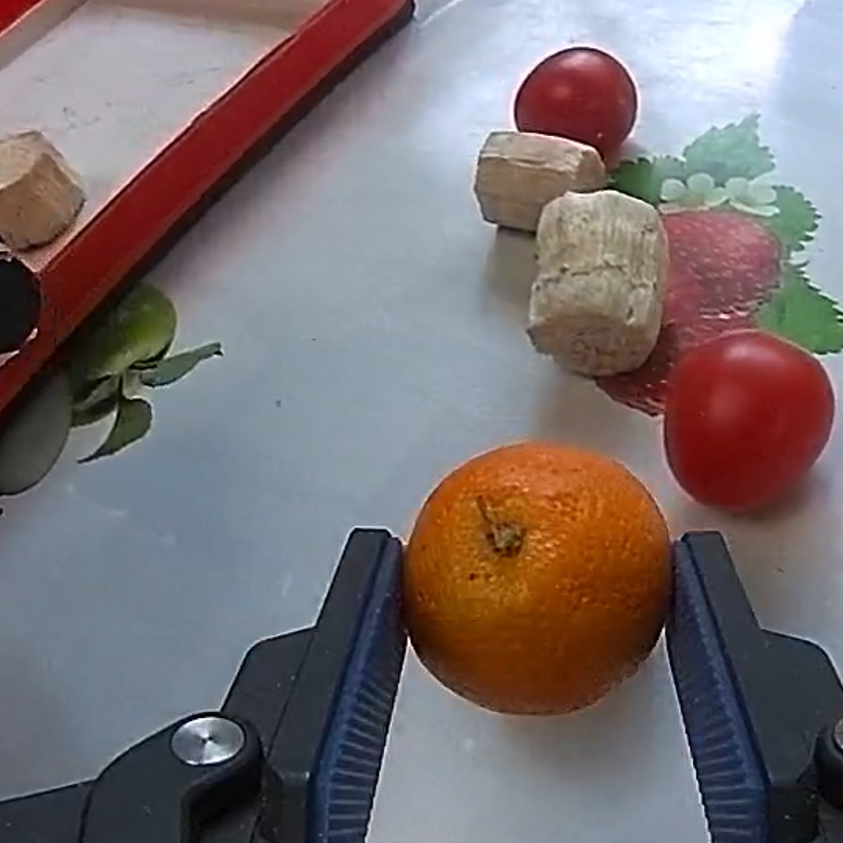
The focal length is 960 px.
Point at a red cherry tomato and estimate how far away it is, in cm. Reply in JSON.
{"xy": [751, 401], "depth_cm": 16.9}
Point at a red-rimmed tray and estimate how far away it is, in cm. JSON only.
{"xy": [161, 49], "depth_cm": 35.2}
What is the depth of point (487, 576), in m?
0.109
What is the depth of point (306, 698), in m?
0.083
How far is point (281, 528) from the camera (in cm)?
20.0
